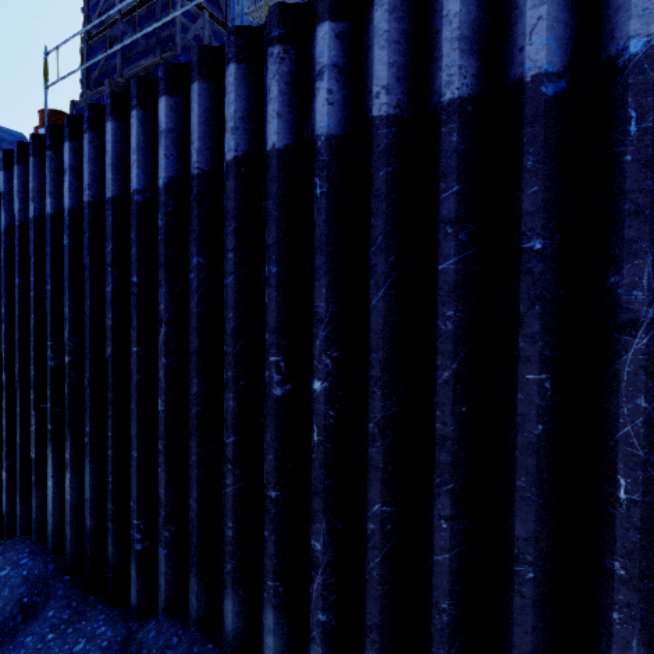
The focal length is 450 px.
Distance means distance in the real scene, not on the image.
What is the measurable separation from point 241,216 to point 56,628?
206 inches

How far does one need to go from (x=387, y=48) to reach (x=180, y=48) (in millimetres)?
4048

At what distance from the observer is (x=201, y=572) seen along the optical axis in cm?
439

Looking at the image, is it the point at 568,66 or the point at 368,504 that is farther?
the point at 368,504

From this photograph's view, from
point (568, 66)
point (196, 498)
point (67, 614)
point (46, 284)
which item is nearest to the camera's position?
point (568, 66)

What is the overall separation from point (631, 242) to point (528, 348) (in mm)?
764

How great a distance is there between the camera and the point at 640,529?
2.59 m

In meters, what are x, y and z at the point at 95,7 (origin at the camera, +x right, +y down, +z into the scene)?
(-3.76, -5.15, 6.93)

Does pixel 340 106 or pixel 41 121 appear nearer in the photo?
pixel 340 106

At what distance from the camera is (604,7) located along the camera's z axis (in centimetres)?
277

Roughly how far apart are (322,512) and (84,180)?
4.91 metres

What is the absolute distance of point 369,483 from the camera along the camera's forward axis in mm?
3399

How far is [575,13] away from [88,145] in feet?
16.9

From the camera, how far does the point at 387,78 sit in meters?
3.34

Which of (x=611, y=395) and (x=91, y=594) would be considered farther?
(x=91, y=594)

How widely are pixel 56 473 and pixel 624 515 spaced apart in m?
6.48

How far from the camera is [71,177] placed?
5641 millimetres

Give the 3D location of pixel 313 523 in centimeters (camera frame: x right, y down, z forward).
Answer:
(-12, 163, 365)

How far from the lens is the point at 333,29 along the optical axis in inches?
142

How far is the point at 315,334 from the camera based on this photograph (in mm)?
3647

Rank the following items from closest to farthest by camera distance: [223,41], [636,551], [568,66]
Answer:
[636,551]
[568,66]
[223,41]

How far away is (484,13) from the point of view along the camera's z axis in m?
3.11

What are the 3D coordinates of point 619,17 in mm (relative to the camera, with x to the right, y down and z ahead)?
(1598, -1708, 2683)
